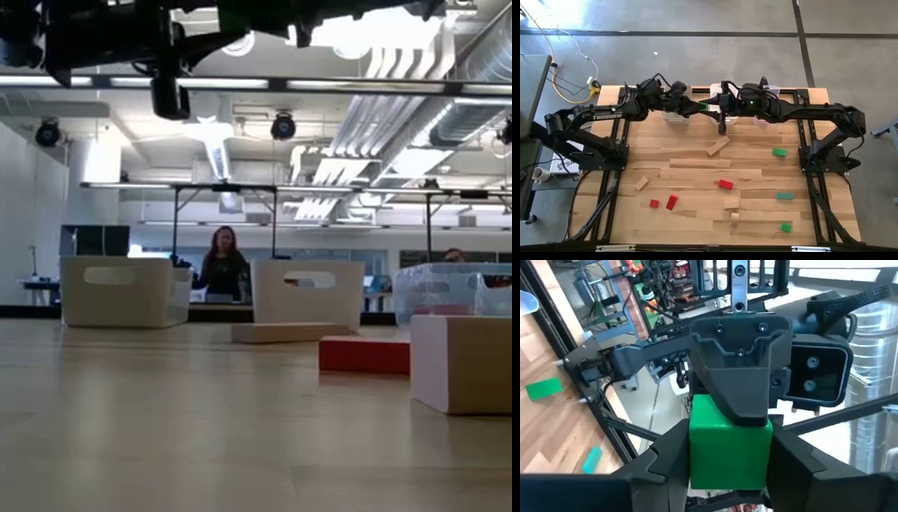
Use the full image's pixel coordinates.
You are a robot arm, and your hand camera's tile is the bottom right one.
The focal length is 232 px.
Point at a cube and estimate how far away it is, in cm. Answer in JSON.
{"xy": [730, 446], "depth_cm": 8.7}
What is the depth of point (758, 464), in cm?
9.0
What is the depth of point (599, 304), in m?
2.451
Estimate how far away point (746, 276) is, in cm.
15.6
